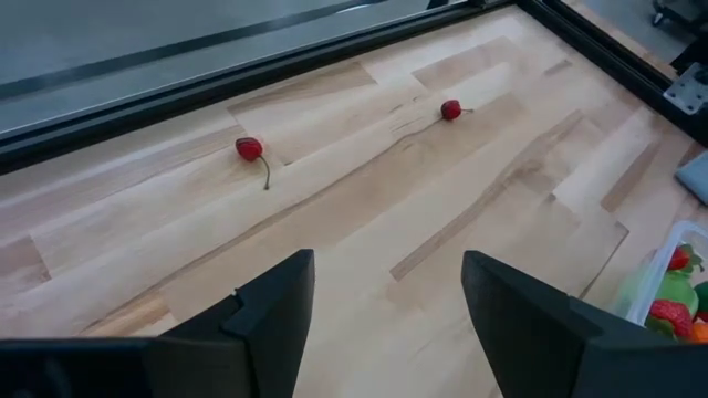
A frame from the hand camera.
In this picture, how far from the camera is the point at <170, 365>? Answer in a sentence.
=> Seen from the camera, the point at <170, 365> lies at a depth of 3.8 cm.
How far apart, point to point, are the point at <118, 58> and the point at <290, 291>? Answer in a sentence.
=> In the real scene, the point at <118, 58> and the point at <290, 291> are separated by 178.8 cm, point to point.
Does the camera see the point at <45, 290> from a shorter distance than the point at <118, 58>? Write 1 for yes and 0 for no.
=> 1
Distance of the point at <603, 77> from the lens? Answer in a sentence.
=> The distance from the camera to the point at <603, 77> is 57.0 cm.
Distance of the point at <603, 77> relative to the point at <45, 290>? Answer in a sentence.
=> A straight line from the point at <45, 290> to the point at <603, 77> would be 73.6 cm long.
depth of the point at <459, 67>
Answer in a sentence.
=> The point at <459, 67> sits 48.4 cm from the camera.
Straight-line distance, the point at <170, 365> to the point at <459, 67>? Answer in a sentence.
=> The 3D distance between the point at <170, 365> and the point at <459, 67> comes to 51.4 cm.
